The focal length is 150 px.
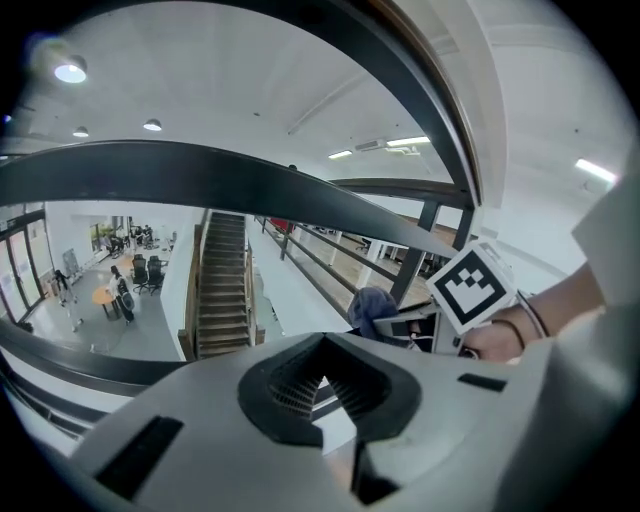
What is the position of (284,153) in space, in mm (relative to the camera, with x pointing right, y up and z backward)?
(-1515, 4034, -5078)

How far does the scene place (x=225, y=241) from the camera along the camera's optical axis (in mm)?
4251

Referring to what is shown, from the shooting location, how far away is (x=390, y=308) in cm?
23.0

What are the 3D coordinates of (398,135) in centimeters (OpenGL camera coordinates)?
(199.0, 325.9, -313.3)

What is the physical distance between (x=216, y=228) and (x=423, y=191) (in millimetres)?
5489

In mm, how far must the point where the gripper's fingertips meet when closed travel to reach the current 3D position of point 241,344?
4034

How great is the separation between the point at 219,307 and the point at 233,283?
0.756 meters

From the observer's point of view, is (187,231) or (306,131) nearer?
(187,231)

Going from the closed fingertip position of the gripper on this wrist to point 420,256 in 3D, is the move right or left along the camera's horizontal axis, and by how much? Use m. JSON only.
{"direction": "right", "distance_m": 0.373}

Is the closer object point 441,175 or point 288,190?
point 288,190

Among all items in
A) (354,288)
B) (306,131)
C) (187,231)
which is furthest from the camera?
(306,131)

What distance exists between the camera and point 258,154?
4.717 meters

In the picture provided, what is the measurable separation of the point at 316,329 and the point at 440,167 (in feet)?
16.467

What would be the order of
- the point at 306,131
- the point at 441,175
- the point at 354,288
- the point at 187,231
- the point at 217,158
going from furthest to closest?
the point at 306,131 → the point at 441,175 → the point at 187,231 → the point at 354,288 → the point at 217,158

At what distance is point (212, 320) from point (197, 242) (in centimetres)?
195.9

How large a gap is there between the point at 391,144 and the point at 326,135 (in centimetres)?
249.4

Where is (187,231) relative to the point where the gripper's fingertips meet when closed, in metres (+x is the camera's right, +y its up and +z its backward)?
(-2.779, 0.586, -2.334)

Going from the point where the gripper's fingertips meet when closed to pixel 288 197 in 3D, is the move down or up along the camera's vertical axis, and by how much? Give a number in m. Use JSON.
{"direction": "up", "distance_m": 0.117}

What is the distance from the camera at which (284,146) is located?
4908 millimetres

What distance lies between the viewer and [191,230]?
8.929 ft

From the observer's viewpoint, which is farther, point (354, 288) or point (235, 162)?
point (354, 288)

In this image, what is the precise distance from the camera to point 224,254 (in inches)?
158.61

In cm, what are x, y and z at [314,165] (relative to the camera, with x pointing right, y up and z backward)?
(-38.9, 390.6, -581.6)

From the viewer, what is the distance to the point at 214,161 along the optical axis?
143mm

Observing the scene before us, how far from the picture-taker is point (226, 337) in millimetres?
2930

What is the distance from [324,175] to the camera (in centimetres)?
624.3

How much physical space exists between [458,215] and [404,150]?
6.952 ft
